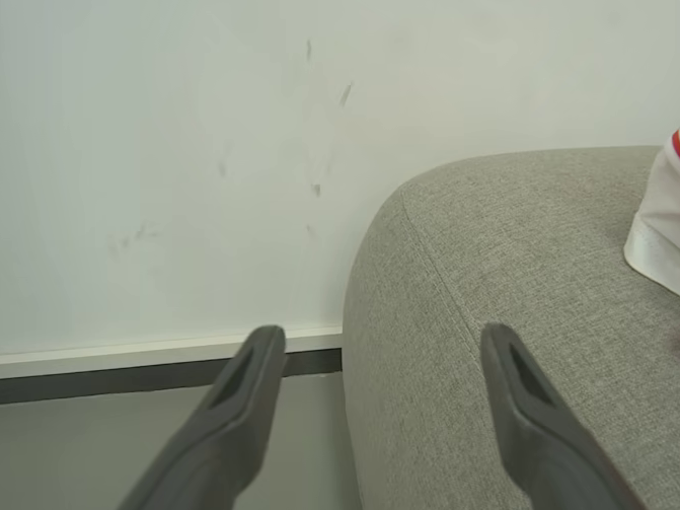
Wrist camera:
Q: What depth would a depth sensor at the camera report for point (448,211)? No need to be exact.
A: 29 cm.
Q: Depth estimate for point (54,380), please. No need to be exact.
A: 59 cm.
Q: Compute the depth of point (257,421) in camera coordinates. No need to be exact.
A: 9 cm.
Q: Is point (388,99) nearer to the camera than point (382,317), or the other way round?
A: Point (382,317).
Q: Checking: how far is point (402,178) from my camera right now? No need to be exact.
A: 51 cm.
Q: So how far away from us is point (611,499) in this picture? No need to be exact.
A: 6 cm.
